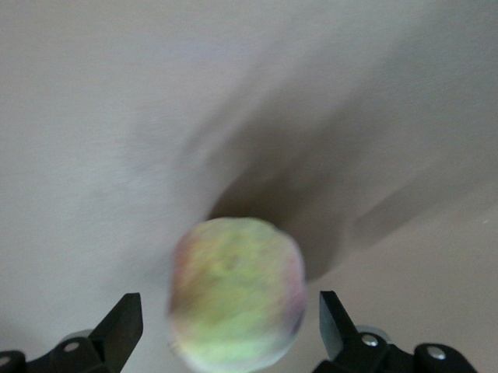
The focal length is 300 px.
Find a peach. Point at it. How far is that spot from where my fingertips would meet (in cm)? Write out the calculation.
Where the fingertips would meet: pixel (231, 297), depth ≈ 16.4 cm
Peach: pixel (237, 301), depth ≈ 13.4 cm
Ahead = object depth − fingertip depth = 13.4 − 16.4 = -3.0 cm
Right of the fingertips ≈ 0.5 cm
Down from the fingertips ≈ -0.9 cm
Total distance = √(ahead² + right² + down²) = √((-3.0)² + 0.5² + (-0.9)²) = 3.2 cm
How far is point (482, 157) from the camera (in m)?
0.149
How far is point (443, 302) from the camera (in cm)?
18.7
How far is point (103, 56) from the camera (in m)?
0.151
